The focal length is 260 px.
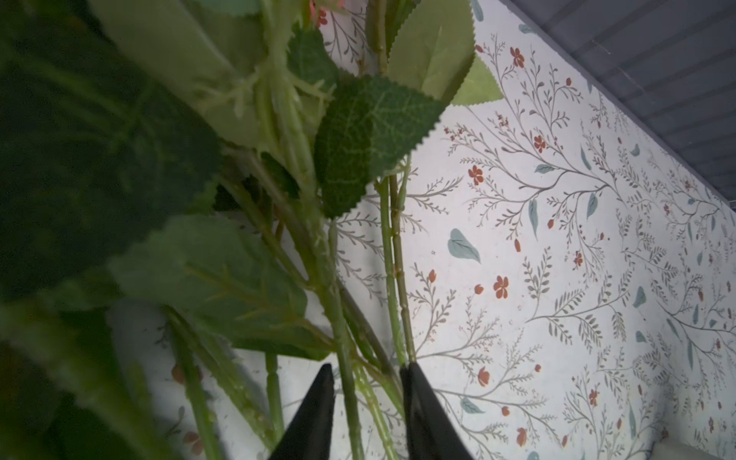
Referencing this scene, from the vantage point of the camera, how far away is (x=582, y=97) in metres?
0.277

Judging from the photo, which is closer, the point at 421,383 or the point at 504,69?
the point at 421,383

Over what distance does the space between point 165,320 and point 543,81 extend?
336 mm

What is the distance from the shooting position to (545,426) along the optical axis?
198mm

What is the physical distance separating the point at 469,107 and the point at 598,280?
205 millimetres

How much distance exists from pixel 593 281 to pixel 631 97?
27.5 cm

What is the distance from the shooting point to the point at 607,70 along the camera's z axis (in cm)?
32.1

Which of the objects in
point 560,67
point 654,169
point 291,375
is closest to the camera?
point 291,375

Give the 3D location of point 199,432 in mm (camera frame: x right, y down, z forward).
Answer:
(-70, 79, 107)

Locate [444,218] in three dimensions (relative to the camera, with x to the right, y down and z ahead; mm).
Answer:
(53, -8, 179)

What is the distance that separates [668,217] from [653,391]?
207mm

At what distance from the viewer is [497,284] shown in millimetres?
193

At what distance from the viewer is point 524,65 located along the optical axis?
239 millimetres

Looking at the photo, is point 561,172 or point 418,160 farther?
point 561,172

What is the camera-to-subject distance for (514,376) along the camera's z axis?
0.190 meters

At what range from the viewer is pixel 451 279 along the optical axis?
0.175 m

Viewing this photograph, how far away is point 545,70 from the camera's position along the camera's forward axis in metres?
0.252

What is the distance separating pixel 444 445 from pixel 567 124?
307mm

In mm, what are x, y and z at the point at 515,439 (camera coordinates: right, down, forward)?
(106, 140, 184)

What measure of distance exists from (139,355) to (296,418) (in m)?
0.082

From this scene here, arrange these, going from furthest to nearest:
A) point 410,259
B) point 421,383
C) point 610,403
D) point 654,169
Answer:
point 654,169 > point 610,403 > point 410,259 > point 421,383

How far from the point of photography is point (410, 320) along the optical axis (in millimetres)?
158
